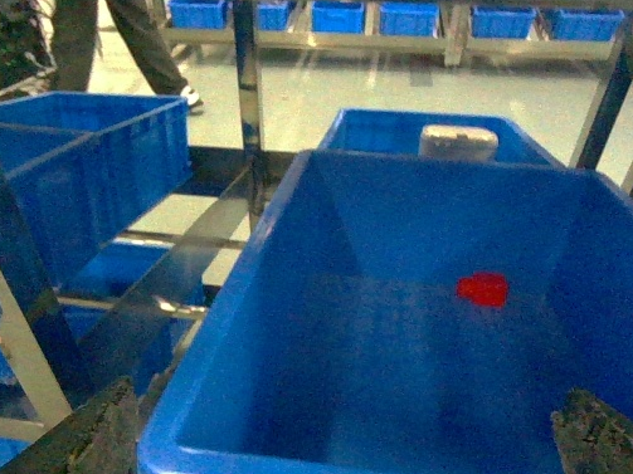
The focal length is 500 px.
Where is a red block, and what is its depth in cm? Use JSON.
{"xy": [482, 288], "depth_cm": 63.6}
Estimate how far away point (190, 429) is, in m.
0.246
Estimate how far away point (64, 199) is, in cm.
64.0
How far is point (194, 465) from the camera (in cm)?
21.6
